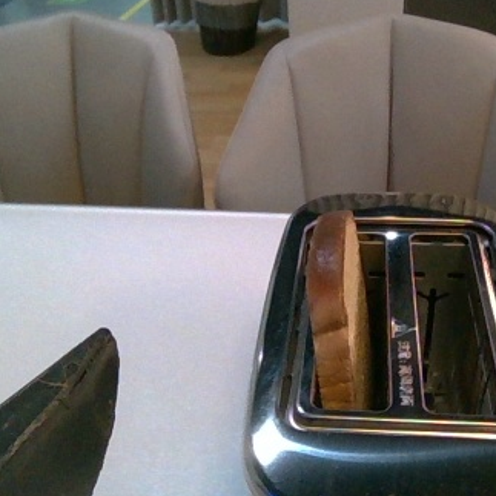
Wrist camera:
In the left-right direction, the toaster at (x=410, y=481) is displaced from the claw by 3.0cm to the right.
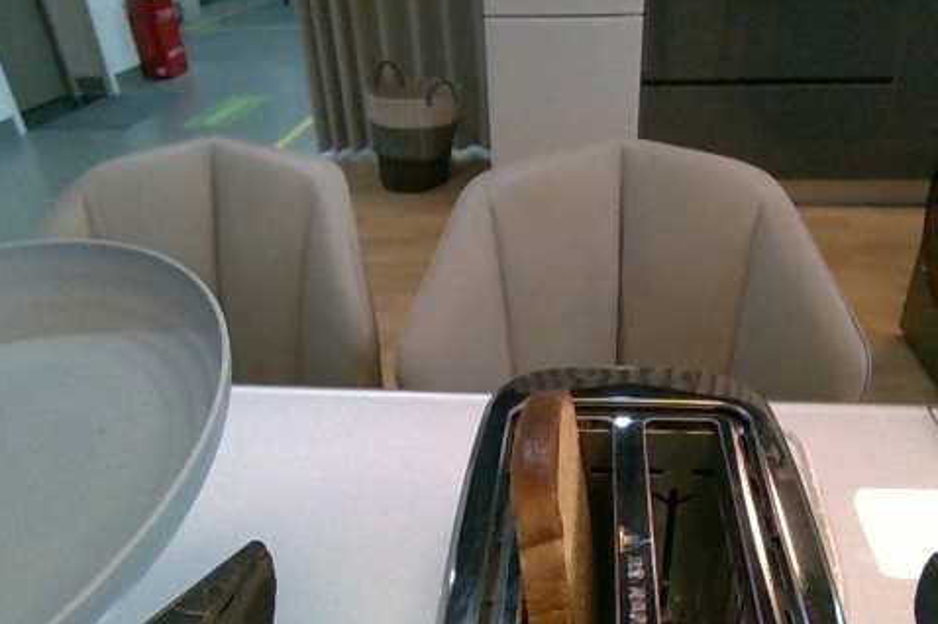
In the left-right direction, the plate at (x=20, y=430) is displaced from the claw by 16.6cm to the left.
